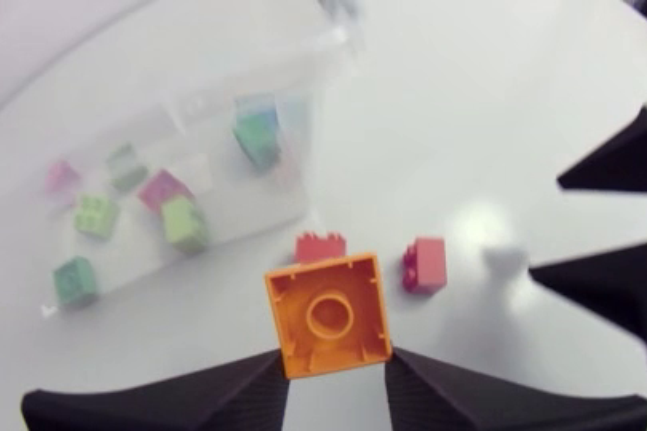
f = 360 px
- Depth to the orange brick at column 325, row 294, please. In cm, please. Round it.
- 10 cm.
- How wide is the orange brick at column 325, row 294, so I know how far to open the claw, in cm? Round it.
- 3 cm.
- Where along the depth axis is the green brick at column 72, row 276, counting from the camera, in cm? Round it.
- 22 cm.
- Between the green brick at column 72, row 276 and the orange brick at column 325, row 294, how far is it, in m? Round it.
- 0.22 m.
